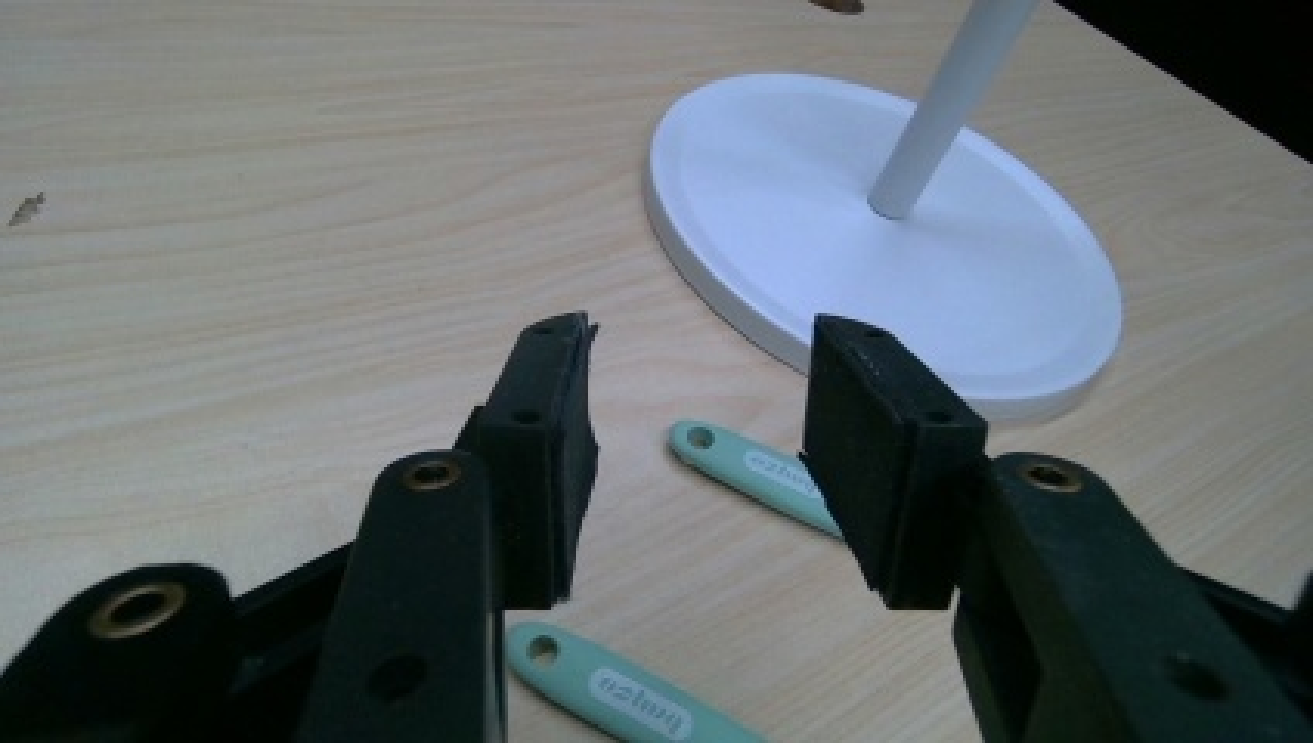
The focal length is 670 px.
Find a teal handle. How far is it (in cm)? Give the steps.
Position in the image: (763, 472)
Edge pixels: (749, 496), (773, 449)
Size in the image = √((773 - 749)² + (496 - 449)²) = 53 px
Physical size ≈ 1.5 cm
Distance from the camera = focal length · physical size / size in the image = 670 · 1.5 / 53 = 19.0 cm
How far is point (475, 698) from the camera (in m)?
0.048
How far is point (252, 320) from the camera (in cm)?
19.9
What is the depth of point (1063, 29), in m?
0.530
